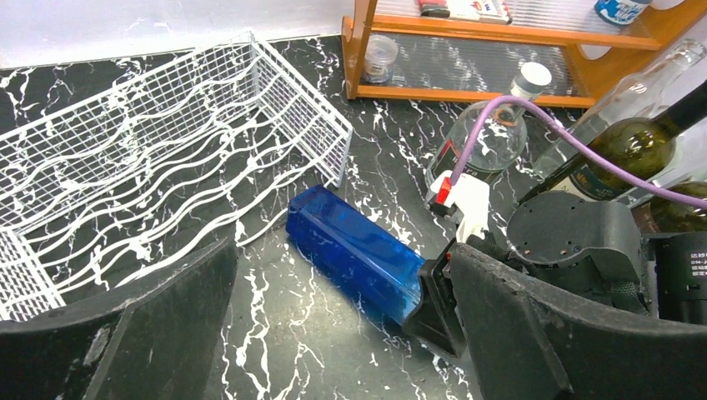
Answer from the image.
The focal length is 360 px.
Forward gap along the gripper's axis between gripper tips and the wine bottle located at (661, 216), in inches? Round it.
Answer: 6 inches
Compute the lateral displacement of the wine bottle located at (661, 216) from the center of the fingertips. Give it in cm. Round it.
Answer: right by 36 centimetres
